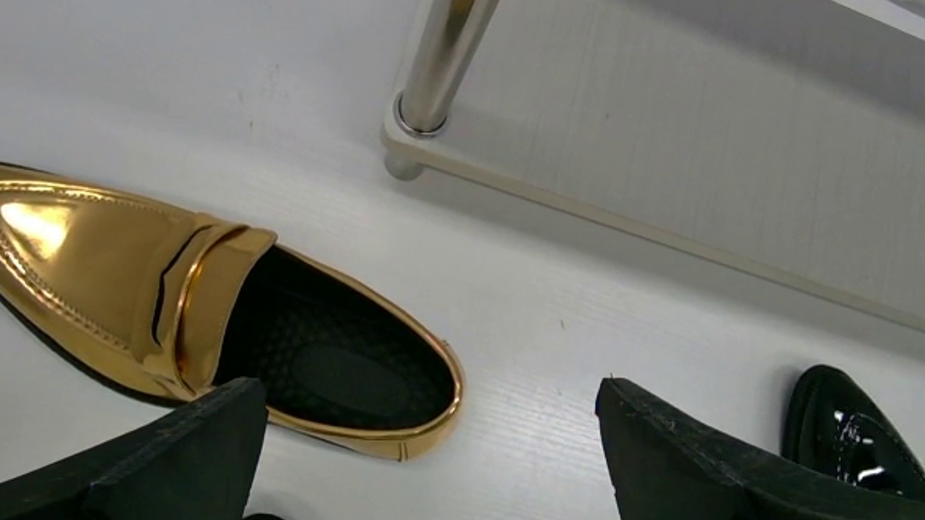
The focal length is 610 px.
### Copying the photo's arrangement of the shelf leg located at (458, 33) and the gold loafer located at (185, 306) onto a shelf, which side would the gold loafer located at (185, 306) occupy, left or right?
Left.

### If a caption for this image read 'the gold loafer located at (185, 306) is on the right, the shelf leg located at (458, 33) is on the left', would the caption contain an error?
Yes.

